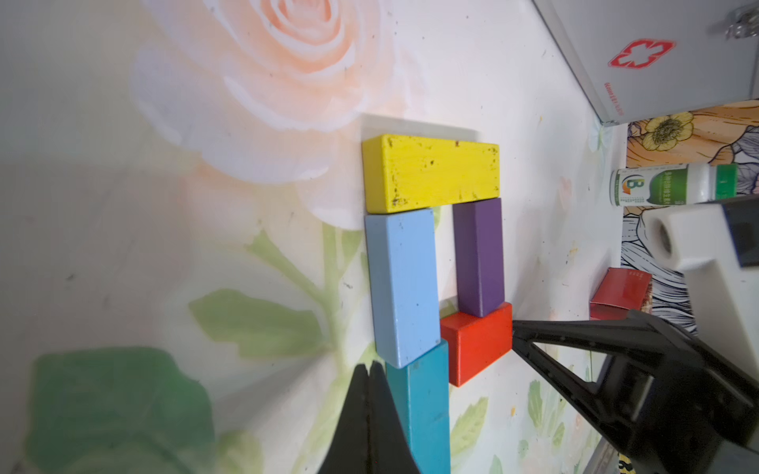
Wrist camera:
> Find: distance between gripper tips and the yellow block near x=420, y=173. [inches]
About 3.1 inches straight-line.
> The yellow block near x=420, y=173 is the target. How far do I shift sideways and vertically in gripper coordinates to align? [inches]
To center the yellow block near x=420, y=173 on the tool axis, the gripper moves 0.8 inches right and 2.2 inches up.
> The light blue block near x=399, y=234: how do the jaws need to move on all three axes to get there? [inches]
Shift 0.4 inches right, 1.5 inches up and 1.3 inches forward.
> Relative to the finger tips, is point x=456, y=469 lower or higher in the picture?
Point x=456, y=469 is lower in the picture.
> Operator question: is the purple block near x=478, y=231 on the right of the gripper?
yes
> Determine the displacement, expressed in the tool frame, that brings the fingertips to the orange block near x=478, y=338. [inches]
Measured from the fingertips in the end effector's frame, the orange block near x=478, y=338 lies 2.4 inches right, 1.2 inches down and 1.8 inches forward.
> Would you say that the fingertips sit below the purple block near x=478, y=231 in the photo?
Yes.
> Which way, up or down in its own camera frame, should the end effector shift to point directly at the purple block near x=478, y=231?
It's up.
